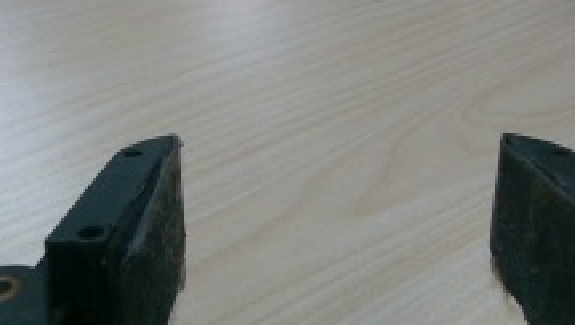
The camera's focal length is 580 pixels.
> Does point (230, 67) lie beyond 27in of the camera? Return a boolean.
false
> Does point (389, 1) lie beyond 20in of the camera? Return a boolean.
false
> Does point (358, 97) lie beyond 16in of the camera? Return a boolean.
false
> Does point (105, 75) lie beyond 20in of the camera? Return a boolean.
false
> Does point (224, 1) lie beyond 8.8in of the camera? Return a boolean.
true
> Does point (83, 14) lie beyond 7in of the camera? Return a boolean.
true
